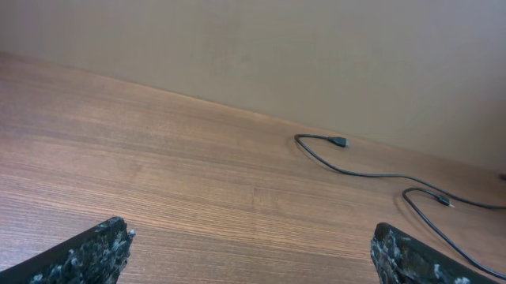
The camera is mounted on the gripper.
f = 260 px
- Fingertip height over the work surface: 17 centimetres.
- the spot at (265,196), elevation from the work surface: 0 centimetres.
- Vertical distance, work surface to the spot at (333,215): 0 centimetres.
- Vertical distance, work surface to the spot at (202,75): 5 centimetres.
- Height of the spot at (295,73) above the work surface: 12 centimetres.
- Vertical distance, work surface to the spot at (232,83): 5 centimetres.
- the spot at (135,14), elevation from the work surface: 14 centimetres.
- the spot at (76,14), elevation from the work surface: 11 centimetres.
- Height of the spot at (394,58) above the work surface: 21 centimetres.
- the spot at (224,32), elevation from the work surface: 16 centimetres.
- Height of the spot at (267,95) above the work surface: 5 centimetres.
